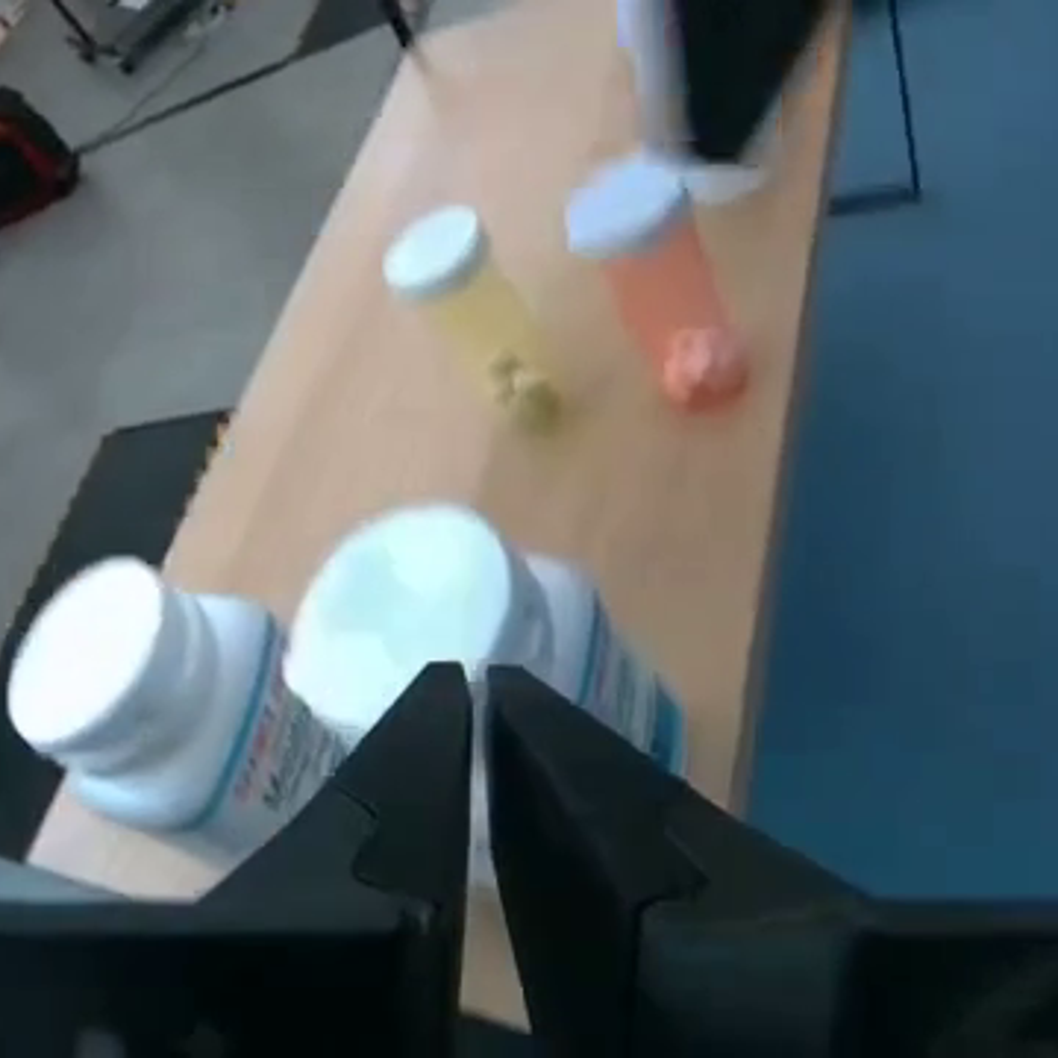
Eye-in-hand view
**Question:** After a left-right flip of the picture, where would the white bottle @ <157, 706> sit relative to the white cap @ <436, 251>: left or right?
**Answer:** right

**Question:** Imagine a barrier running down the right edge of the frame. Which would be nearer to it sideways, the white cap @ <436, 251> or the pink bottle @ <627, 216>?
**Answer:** the pink bottle

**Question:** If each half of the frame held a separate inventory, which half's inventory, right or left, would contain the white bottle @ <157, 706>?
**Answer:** left

